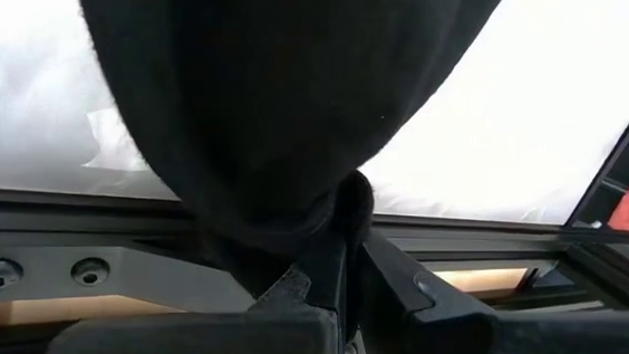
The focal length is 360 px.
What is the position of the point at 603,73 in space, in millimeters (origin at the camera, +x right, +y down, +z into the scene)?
(152, -54, 187)

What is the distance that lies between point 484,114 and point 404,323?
0.140 metres

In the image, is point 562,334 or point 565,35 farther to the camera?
point 565,35

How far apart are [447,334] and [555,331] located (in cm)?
1.2

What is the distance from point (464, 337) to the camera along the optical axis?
0.040m

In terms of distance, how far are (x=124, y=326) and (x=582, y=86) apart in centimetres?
22.7

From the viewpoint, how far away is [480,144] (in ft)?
0.588

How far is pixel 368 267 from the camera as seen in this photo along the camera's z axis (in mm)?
80

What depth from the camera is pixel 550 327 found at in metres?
0.035

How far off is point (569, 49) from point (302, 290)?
181 millimetres

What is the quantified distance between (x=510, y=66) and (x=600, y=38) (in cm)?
5.5

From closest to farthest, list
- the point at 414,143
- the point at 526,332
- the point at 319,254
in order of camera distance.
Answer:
the point at 526,332 < the point at 319,254 < the point at 414,143

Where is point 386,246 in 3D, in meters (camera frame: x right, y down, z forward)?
(0.017, 0.017, 0.087)

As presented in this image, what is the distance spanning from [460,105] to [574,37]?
0.065 meters

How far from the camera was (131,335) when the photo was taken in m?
0.035

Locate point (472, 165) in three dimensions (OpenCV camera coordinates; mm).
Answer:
(81, -6, 185)

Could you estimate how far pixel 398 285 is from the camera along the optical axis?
67 mm

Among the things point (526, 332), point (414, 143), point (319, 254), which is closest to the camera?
point (526, 332)

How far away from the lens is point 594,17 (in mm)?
166

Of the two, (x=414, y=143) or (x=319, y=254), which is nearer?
(x=319, y=254)

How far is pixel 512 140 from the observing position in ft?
0.611

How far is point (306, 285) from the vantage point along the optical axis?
67mm
